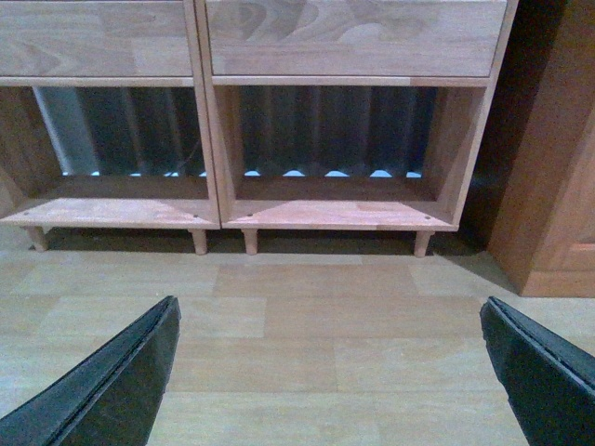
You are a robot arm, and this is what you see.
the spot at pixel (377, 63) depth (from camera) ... 28.8 inches
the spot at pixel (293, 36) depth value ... 27.9 inches
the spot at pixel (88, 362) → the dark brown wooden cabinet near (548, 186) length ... 36.0 inches
